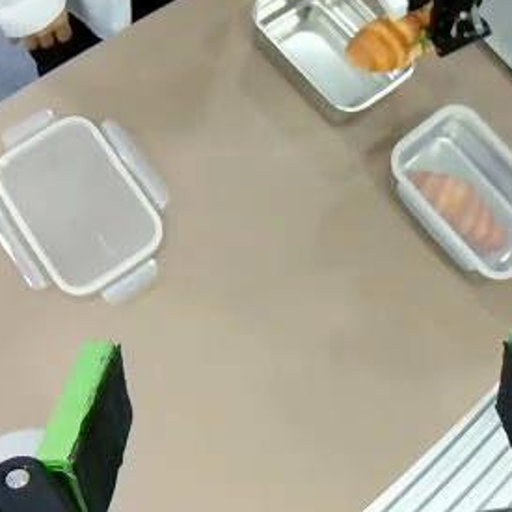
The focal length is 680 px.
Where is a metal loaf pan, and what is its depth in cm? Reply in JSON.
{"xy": [308, 17], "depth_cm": 84.3}
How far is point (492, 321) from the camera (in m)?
0.730
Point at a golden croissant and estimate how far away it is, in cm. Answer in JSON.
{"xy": [453, 198], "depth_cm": 74.4}
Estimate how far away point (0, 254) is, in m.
0.660
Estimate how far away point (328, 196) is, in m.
0.753
